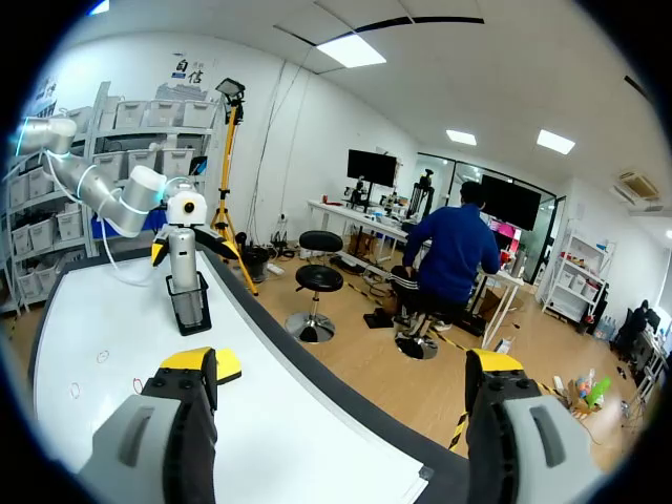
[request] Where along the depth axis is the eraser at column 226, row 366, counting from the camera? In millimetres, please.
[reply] 281 millimetres
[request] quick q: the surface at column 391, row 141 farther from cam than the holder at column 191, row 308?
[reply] yes
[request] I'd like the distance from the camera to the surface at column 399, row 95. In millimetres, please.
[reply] 2728 millimetres
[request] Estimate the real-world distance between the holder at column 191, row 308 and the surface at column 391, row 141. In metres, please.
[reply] 4.967 metres
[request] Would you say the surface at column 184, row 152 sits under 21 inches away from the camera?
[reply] no
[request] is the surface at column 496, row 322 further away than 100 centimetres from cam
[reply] yes
